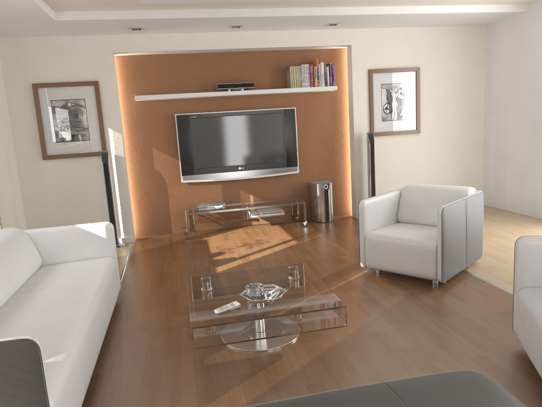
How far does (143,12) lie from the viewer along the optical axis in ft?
15.9

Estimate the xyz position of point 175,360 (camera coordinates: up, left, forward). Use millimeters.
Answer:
(-947, 577, 2834)

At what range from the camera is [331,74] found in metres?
6.22

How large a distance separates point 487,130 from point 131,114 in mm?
4889

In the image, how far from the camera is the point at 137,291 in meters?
4.09

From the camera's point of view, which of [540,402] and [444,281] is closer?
[540,402]

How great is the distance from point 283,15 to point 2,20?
282 centimetres

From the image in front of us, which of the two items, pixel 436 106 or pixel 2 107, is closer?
pixel 2 107

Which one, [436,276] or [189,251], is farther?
[189,251]

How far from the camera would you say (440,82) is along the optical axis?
21.2 ft

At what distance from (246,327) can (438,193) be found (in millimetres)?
2349

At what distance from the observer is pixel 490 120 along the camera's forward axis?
6559 millimetres

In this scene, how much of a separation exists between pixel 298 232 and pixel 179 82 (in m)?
2.45

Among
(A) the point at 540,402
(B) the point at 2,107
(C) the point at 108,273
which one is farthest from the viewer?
(B) the point at 2,107

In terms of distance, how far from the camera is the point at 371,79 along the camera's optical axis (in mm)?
6241

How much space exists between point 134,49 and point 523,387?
16.9 feet

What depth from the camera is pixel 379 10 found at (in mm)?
5331

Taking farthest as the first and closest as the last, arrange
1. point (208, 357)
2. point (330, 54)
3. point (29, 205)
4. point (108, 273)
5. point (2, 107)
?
point (330, 54), point (29, 205), point (2, 107), point (108, 273), point (208, 357)

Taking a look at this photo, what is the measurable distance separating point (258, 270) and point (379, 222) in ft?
4.48

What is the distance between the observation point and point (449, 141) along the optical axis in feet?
21.8

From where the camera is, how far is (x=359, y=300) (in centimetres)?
358

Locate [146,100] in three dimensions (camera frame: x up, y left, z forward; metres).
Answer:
(1.30, 1.59, 5.97)

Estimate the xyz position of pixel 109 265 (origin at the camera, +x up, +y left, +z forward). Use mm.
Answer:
(-477, 1241, 3602)
